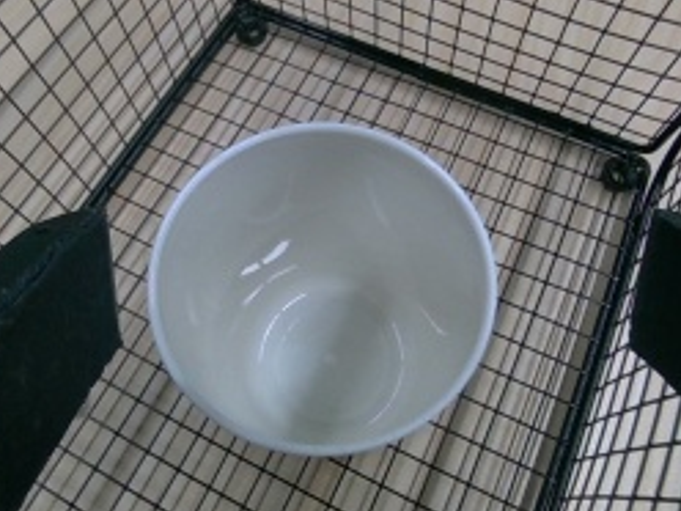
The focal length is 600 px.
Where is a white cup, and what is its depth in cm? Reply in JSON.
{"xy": [322, 270], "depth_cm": 22.7}
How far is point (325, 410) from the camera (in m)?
0.22
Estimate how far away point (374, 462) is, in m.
0.21
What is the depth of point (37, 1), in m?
0.31
